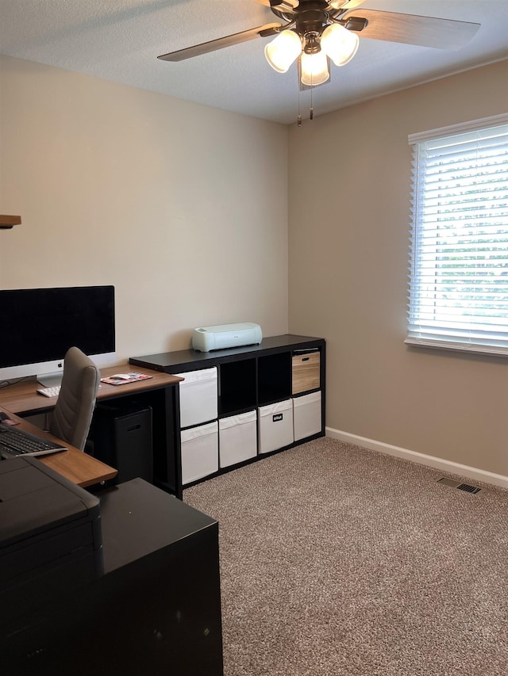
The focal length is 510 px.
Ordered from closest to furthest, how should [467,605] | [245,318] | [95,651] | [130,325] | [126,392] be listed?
[95,651], [467,605], [126,392], [130,325], [245,318]

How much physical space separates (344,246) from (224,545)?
7.56ft

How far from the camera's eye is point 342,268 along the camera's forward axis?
3.83 m

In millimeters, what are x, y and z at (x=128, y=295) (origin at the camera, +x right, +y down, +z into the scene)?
(-810, -278, 3271)

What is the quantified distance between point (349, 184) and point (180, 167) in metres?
1.23

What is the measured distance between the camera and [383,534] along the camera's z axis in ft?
8.50

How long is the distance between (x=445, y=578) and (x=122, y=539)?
1.55m

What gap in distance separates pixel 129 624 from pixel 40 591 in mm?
331

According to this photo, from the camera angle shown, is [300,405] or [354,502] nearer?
[354,502]

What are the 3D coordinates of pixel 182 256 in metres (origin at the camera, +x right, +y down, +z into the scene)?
(-0.50, -0.57, 3.53)

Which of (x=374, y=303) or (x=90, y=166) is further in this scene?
(x=374, y=303)

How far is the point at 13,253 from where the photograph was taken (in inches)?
108

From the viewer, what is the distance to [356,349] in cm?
380

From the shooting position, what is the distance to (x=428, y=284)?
3.33 metres

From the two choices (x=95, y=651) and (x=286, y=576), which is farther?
(x=286, y=576)

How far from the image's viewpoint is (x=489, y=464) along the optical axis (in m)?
3.17

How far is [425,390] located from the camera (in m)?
3.43

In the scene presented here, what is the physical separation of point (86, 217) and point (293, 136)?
190 cm

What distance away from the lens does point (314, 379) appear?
13.0ft

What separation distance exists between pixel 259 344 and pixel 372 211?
125 cm

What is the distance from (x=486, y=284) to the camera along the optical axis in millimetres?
3041

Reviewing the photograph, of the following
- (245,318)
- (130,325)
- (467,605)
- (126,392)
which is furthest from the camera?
(245,318)

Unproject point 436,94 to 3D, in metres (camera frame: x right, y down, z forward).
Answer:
(1.15, -1.53, 3.18)
